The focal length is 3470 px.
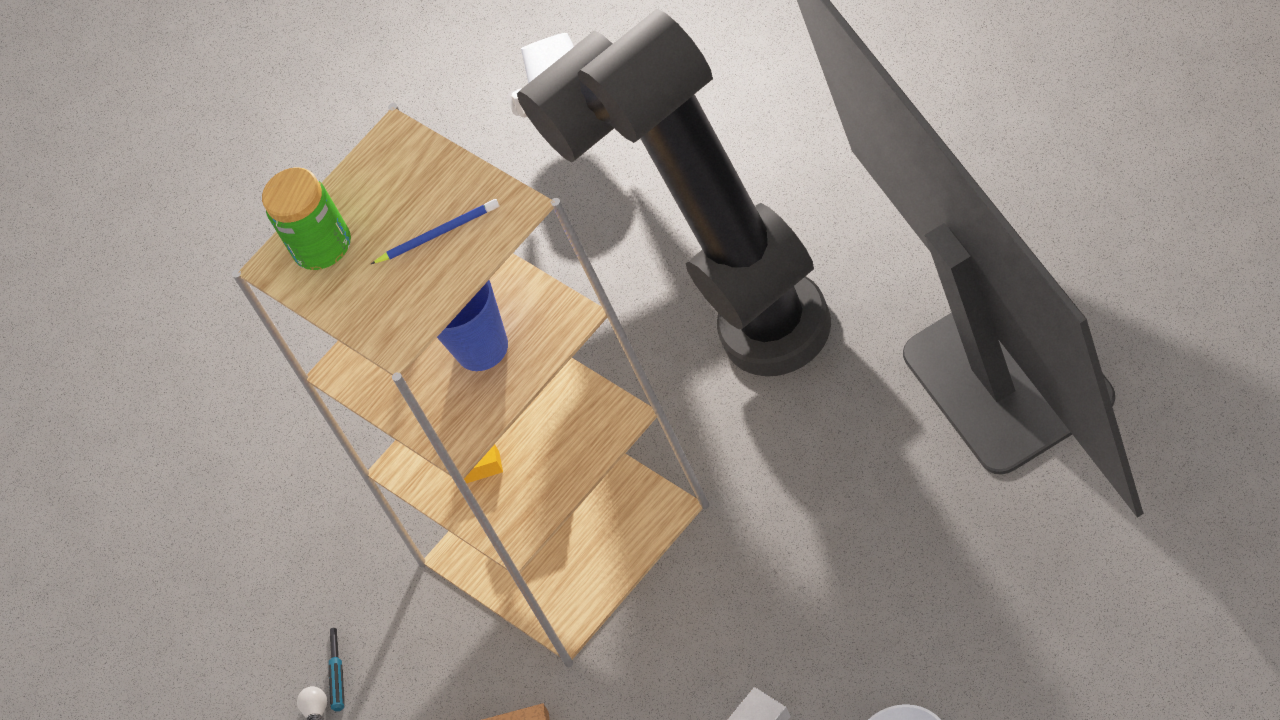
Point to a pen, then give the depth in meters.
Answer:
(438, 231), 3.444 meters

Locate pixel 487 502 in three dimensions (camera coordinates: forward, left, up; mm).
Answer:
(3749, 165, -154)

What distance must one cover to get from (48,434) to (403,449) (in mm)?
616

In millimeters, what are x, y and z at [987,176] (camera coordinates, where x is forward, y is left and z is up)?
(4061, -407, 215)

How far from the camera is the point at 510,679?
386.2 centimetres

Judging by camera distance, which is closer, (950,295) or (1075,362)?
(1075,362)

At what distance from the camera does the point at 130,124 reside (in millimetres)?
4467

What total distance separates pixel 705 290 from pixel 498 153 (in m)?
0.468

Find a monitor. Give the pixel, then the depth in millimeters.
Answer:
(997,291), 3643 millimeters

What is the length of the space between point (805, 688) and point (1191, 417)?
520mm

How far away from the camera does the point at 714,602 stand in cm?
384.6

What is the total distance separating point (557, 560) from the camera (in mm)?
3924

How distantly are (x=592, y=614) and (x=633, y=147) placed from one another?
649mm

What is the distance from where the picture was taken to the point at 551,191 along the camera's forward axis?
4.223 m

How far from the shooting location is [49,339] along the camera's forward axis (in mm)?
4308

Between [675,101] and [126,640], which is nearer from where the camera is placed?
[675,101]

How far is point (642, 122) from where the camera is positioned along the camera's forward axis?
12.049 ft

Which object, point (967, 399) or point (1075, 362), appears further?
point (967, 399)

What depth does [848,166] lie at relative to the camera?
412.3 cm
